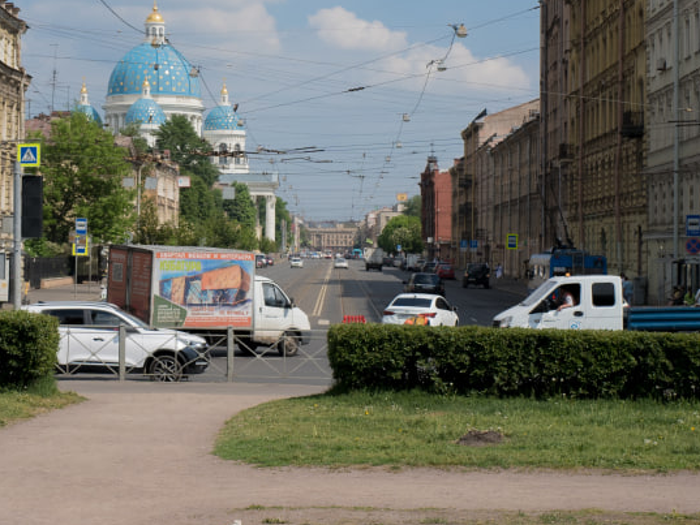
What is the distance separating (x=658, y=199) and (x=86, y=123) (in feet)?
109

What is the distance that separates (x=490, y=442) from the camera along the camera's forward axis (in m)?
17.6

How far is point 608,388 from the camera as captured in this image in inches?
829

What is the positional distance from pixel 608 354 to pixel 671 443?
3.41 meters

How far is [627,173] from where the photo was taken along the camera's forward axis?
67.1 m

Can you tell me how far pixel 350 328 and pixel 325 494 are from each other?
317 inches

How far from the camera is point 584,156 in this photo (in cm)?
7950

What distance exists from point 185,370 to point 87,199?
48817 millimetres

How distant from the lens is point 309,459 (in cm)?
1651

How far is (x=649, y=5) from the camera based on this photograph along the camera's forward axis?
6270cm

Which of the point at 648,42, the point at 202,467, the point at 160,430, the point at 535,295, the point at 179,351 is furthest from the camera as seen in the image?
the point at 648,42

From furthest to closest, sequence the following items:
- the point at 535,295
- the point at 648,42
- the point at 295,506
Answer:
the point at 648,42 → the point at 535,295 → the point at 295,506

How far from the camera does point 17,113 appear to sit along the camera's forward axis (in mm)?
69568

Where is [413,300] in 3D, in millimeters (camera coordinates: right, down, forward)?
(1932, 1154, 43104)

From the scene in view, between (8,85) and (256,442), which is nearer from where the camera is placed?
(256,442)

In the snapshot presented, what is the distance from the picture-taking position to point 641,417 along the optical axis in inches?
772

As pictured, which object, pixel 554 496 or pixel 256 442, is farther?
pixel 256 442

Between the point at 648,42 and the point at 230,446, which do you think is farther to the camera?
the point at 648,42

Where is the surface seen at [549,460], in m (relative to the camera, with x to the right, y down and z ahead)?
(2.28, 2.29, 16.46)

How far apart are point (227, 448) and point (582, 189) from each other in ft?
213

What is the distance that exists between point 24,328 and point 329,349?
4936 mm

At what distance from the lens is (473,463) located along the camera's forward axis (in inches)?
643

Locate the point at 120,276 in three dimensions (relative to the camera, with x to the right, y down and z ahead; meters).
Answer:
(-7.12, 0.46, 42.29)
